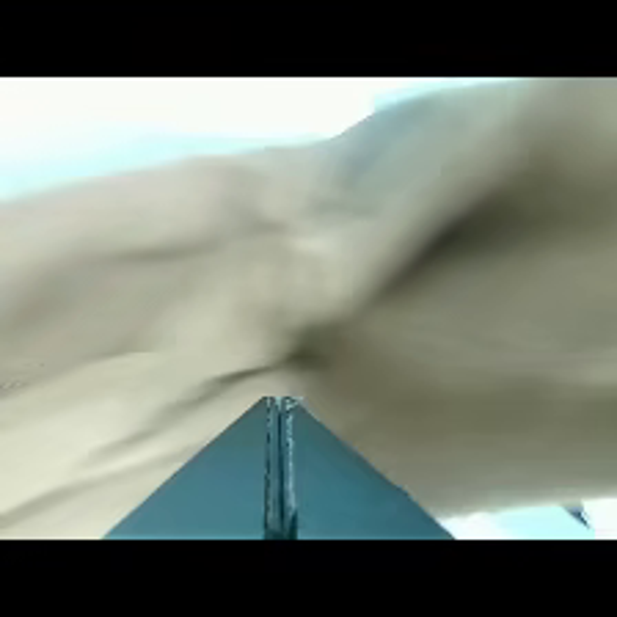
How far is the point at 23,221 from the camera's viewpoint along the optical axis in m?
0.206

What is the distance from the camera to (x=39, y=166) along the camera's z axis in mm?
206

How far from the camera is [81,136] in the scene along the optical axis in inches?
8.39

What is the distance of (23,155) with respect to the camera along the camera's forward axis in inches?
7.98

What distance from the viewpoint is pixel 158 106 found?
0.229 meters

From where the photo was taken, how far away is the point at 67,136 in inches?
8.29

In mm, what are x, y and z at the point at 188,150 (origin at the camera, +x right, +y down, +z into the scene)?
(-36, -61, 240)

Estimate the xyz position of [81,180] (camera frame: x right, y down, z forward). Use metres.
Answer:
(-0.067, -0.045, 0.215)

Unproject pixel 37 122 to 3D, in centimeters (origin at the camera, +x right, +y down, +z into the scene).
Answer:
(-7.7, -6.1, 20.4)

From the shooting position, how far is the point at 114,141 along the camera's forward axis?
221mm

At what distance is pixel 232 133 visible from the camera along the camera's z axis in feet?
0.824

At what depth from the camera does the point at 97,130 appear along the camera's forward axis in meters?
0.216
